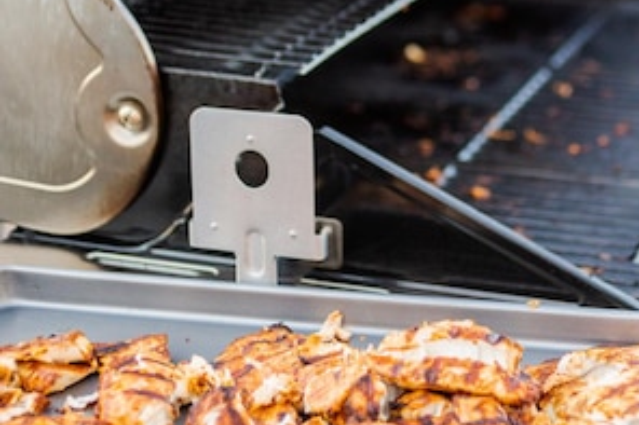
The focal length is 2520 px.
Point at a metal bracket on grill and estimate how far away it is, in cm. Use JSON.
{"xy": [257, 190], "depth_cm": 168.3}
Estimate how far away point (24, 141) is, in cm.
172.2
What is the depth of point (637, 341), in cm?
156.3
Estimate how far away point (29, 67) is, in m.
1.71
